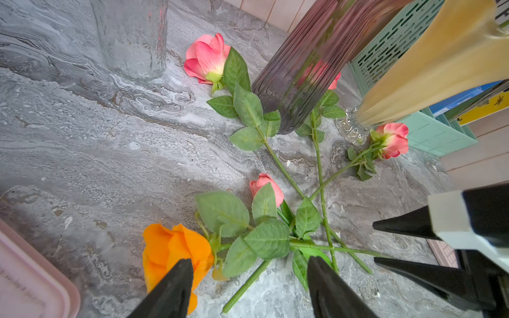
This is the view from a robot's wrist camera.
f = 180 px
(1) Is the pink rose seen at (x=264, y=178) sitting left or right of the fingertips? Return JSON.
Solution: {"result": "right"}
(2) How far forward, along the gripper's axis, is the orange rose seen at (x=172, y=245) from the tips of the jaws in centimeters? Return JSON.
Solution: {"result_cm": 3.0}
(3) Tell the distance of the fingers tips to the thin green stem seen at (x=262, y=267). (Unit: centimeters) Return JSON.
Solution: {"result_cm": 12.1}
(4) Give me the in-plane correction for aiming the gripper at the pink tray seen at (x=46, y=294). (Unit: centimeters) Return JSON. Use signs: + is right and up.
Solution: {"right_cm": -13.6, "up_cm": -3.8}
